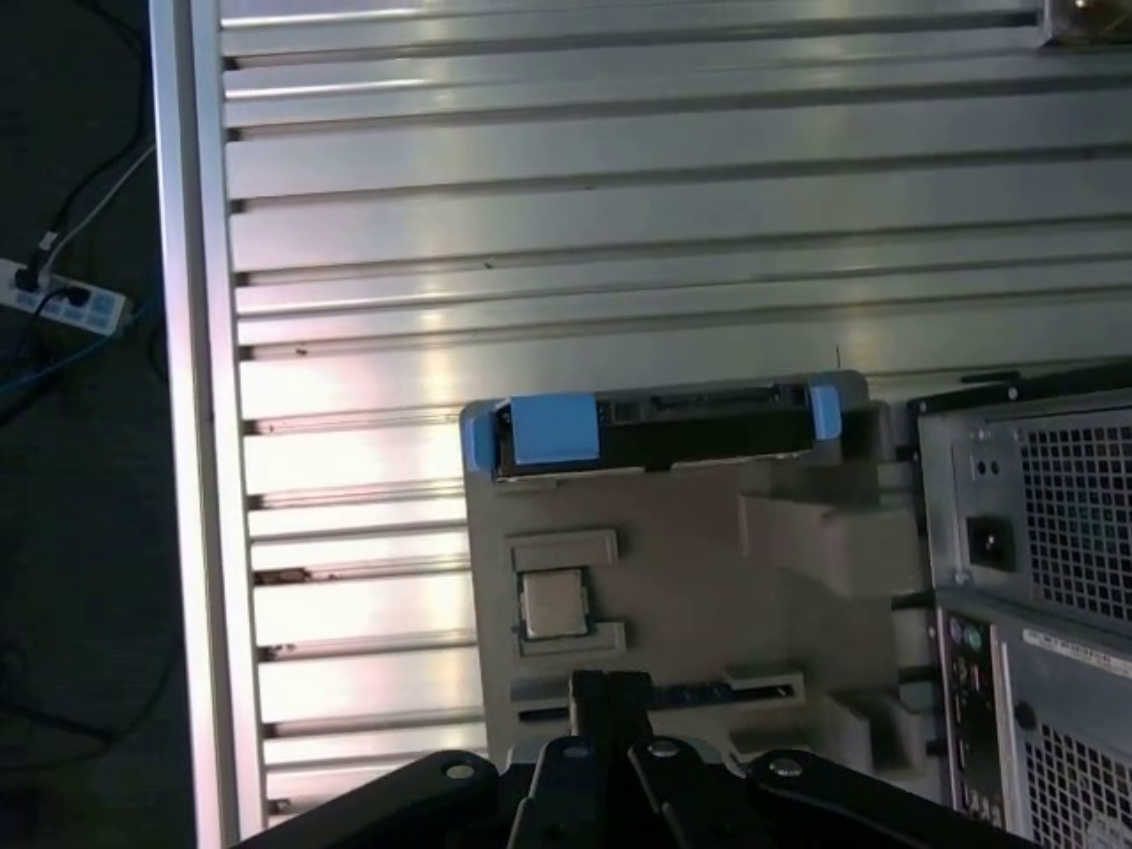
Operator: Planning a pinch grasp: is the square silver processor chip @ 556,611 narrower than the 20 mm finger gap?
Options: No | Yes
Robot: No
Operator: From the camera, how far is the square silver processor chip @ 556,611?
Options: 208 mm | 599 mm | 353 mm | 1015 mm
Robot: 353 mm
